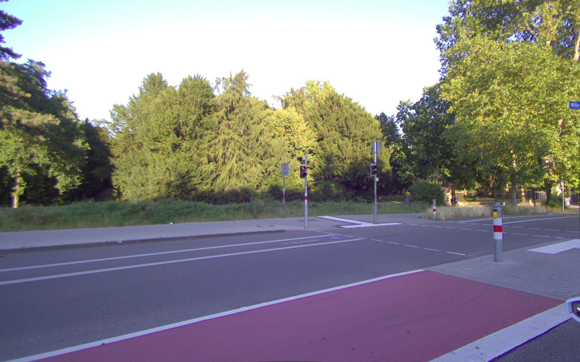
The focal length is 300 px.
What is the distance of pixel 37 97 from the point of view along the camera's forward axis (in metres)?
33.3

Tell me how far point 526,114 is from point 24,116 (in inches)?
1676

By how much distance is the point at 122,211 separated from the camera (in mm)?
14635

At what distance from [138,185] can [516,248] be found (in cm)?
3724

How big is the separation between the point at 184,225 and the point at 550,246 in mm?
12853

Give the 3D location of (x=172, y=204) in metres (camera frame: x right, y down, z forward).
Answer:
(-6.43, 1.08, 16.02)

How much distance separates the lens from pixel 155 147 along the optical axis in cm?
3438

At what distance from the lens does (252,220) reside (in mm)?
15740

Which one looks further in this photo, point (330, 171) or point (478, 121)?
point (330, 171)

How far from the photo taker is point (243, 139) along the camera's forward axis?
117ft

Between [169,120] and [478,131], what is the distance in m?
29.2

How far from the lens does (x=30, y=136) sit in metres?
28.4

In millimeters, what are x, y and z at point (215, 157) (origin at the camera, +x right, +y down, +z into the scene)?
(-10030, -3260, 38841)

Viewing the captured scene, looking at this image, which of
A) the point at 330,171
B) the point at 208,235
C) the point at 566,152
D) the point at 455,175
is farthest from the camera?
the point at 455,175

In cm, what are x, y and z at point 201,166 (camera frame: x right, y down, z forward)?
(-1034, -177, 3390)

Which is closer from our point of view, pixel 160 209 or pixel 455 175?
pixel 160 209

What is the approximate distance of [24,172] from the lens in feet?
137

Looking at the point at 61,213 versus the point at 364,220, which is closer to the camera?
the point at 61,213

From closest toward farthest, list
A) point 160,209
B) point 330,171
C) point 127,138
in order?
point 160,209 < point 330,171 < point 127,138

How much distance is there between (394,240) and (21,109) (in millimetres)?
32833

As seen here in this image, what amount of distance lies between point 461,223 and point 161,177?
2870 centimetres

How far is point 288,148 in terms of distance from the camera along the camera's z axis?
38.9 meters

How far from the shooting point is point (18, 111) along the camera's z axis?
26.0 metres
